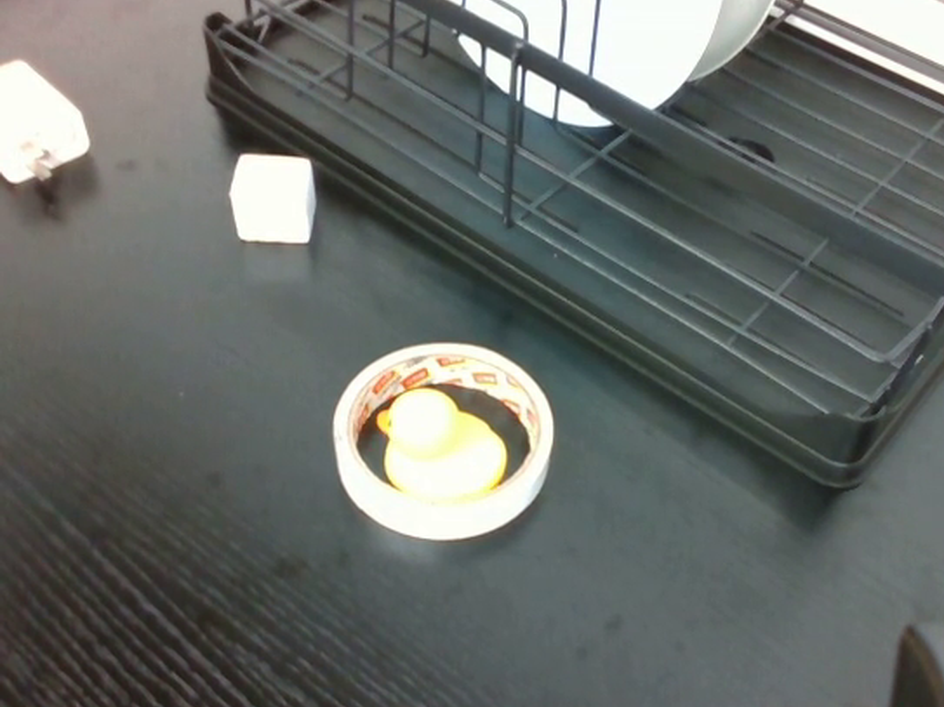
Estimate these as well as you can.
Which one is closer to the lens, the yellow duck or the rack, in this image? the yellow duck
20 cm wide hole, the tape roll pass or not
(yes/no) yes
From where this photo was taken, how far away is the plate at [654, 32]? 58.2 cm
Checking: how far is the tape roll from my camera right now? 48.7 cm
